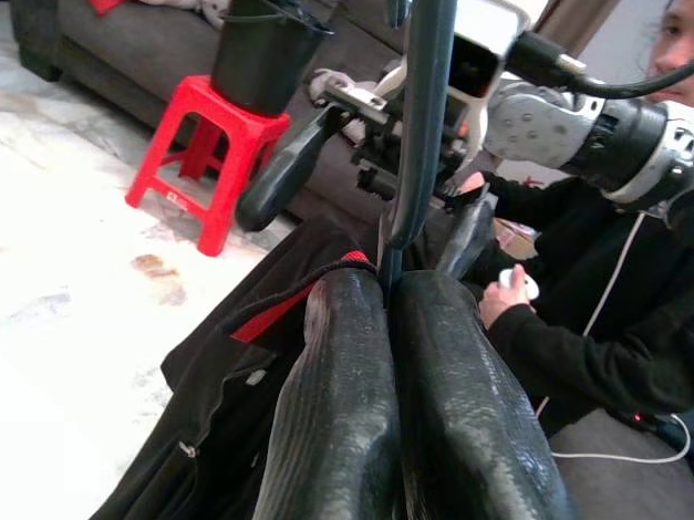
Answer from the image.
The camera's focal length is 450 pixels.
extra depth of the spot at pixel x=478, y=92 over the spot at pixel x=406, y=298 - 12 centimeters
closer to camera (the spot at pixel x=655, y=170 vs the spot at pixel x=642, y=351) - The spot at pixel x=655, y=170
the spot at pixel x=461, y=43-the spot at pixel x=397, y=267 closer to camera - The spot at pixel x=397, y=267
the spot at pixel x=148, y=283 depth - 107 centimeters
